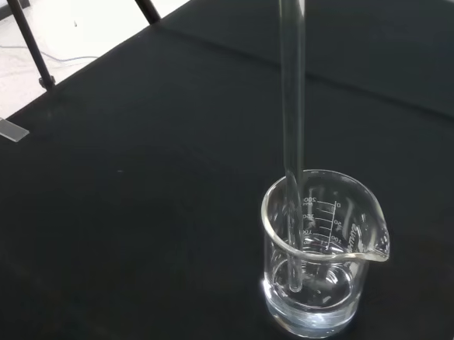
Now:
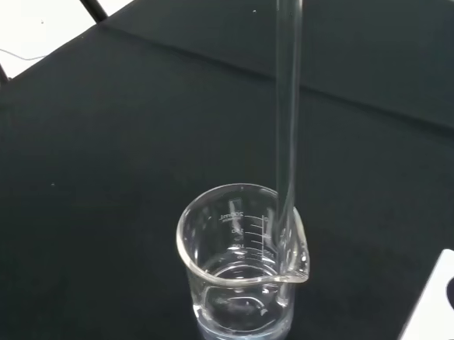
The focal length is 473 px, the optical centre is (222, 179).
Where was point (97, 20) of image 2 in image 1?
[151, 21]
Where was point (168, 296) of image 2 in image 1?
[234, 278]
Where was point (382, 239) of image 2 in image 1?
[440, 233]
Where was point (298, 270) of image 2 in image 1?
[379, 250]
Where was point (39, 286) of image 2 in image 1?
[112, 264]
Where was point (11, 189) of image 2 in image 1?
[80, 174]
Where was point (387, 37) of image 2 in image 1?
[436, 43]
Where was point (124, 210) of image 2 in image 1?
[188, 198]
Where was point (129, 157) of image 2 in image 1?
[189, 149]
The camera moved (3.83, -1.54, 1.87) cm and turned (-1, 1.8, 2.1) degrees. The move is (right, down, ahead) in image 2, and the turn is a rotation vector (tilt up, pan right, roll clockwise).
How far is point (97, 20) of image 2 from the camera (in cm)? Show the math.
Same point in image 1: (151, 21)
Lens distortion: small
Without the rotation = (151, 21) rotated by (1, -1.8, -2.1) degrees = (129, 14)
Parallax in x = 129 - 97 = 32 px
Pixels from centre = 129 - 222 = -93 px
Depth = (focal length * move right - pixels from centre * move ahead) / parallax = (473 * 3.83 - (-93) * 1.87) / 32 = (1811.59 - (-173.91)) / 32 = 1985.5 / 32 = 62.0 cm
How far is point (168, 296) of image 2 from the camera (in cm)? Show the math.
Same point in image 1: (234, 278)
Lens distortion: small
Without the rotation = (234, 278) rotated by (1, -1.8, -2.1) degrees = (223, 269)
Parallax in x = 223 - 168 = 55 px
Pixels from centre = 223 - 222 = 1 px
Depth = (focal length * move right - pixels from centre * move ahead) / parallax = (473 * 3.83 - 1 * 1.87) / 55 = (1811.59 - 1.87) / 55 = 1809.72 / 55 = 32.9 cm
